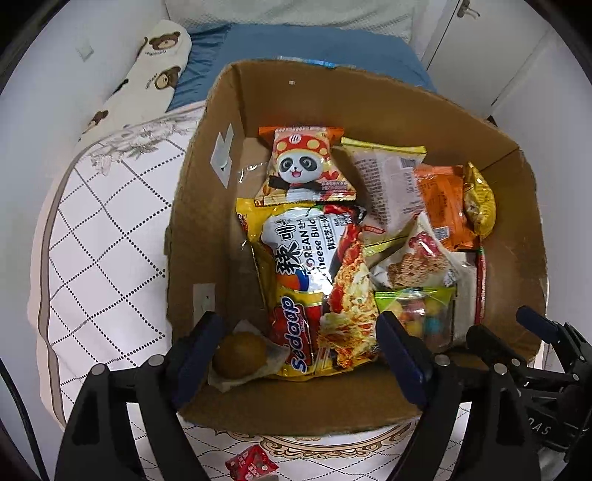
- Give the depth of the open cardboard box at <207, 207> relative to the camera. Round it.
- Along the camera's viewing axis, the open cardboard box at <207, 207> is 15 centimetres out.
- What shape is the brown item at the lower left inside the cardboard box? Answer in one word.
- Round
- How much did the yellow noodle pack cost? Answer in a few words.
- Can't tell from the photo.
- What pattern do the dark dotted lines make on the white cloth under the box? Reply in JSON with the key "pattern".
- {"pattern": "diamond grid"}
